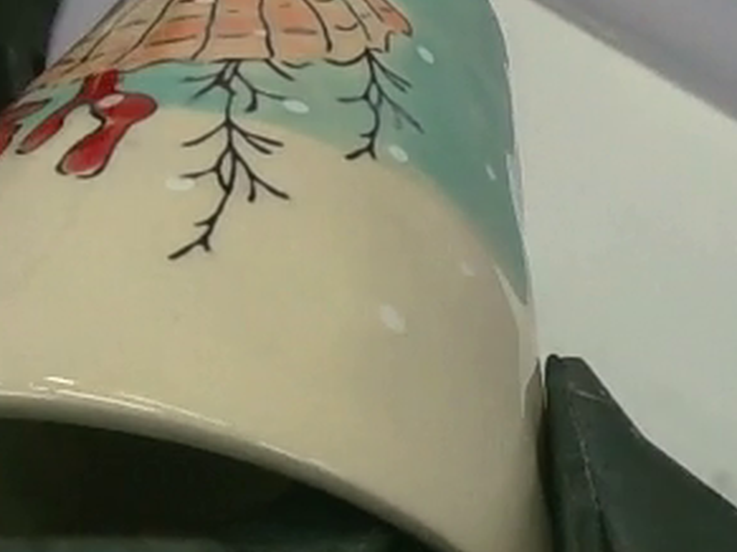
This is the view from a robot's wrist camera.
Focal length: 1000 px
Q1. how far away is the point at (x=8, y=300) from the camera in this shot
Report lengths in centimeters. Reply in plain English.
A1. The camera depth at the point at (x=8, y=300) is 8.1 centimetres.

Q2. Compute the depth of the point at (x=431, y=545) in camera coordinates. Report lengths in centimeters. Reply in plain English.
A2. From the lens, the point at (x=431, y=545) is about 8.4 centimetres away.

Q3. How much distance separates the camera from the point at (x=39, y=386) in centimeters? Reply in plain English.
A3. From where the picture was taken, the point at (x=39, y=386) is about 7.3 centimetres away.

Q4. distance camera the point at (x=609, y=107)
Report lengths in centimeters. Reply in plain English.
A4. In this image, the depth of the point at (x=609, y=107) is roughly 75.8 centimetres.

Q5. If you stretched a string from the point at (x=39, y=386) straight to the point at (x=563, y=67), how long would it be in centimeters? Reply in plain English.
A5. The point at (x=39, y=386) and the point at (x=563, y=67) sit about 76.1 centimetres from each other.

